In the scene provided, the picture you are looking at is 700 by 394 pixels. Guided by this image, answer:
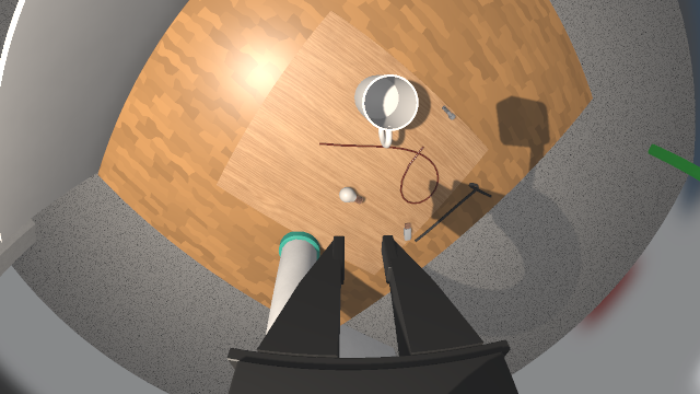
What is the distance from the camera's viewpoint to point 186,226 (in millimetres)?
519

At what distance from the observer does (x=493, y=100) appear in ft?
1.505

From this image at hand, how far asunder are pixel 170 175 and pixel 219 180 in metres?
0.121

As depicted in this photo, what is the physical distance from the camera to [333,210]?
53.1 cm

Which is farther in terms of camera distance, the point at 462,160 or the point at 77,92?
the point at 462,160

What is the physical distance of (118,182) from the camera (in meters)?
0.453

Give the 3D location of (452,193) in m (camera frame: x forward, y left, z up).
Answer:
(0.542, -0.222, 0.008)

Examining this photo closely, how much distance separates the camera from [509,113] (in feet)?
1.550

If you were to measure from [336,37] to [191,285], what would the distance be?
1.822 metres

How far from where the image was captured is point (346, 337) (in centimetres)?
170.3

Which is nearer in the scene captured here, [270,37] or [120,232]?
[270,37]

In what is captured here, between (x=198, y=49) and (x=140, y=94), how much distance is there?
6.30 inches

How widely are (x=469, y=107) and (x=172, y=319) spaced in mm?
2460

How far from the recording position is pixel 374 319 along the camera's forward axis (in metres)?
1.818

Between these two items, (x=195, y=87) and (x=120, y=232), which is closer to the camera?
(x=195, y=87)

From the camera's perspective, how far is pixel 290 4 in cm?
35.8

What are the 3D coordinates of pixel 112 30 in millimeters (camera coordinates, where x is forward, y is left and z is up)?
(220, 356, 250)
